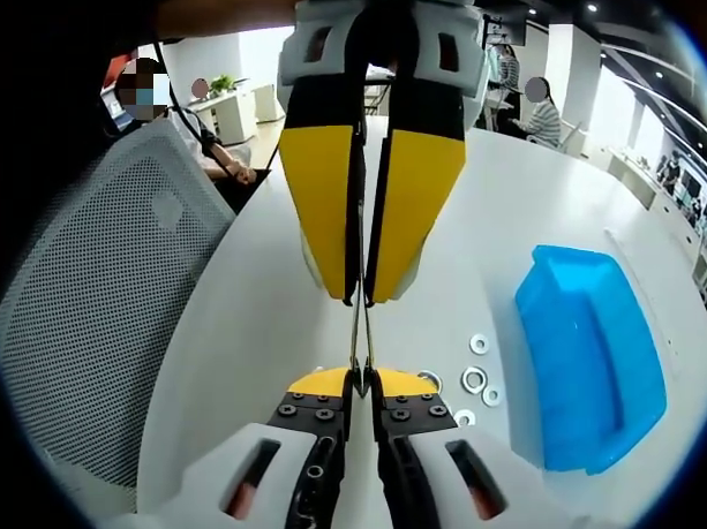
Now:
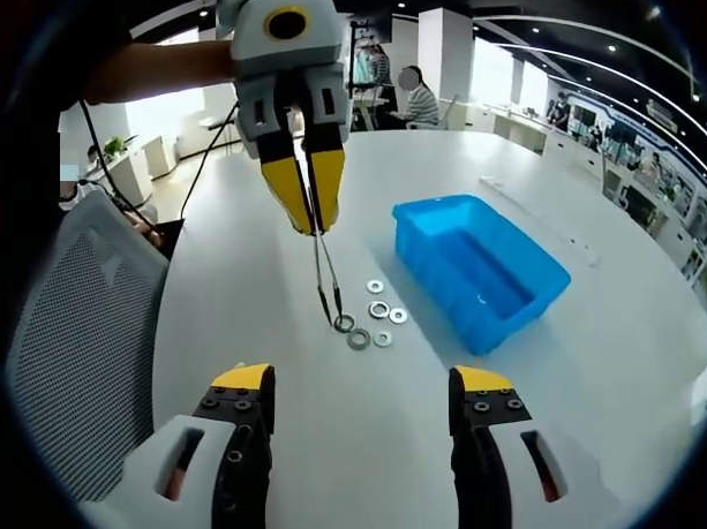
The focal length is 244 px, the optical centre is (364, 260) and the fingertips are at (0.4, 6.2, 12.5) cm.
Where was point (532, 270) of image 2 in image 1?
[638, 380]
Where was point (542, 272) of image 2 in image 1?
[646, 388]
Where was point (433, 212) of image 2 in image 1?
[571, 265]
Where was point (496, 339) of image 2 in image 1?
[575, 465]
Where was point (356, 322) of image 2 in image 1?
[442, 389]
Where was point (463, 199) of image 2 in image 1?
[603, 260]
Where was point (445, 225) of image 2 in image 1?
[576, 285]
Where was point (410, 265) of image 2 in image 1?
[528, 328]
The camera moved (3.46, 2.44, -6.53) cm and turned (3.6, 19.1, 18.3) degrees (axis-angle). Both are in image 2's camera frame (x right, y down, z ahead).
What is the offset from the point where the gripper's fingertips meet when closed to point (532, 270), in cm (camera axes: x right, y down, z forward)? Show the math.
Same point in image 1: (638, 380)
Lens distortion: too large to triangulate
Depth by eye ~ 21.5 cm
Right of the camera ~ 17.8 cm
Down from the camera ~ 1.1 cm
From the fingertips = (right, down, depth) - fingertips = (17.8, 1.1, 21.5) - (0.4, 6.2, 12.5) = (17.4, -5.1, 9.0) cm
Is that point where the fingertips would close? no
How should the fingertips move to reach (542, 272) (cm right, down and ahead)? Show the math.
Same point in image 1: (646, 388)
Lens distortion: too large to triangulate
Depth by eye ~ 20.2 cm
Right of the camera ~ 18.3 cm
Down from the camera ~ 1.3 cm
From the fingertips = (right, down, depth) - fingertips = (18.3, 1.3, 20.2) - (0.4, 6.2, 12.5) = (17.9, -4.9, 7.7) cm
Is that point where the fingertips would close? no
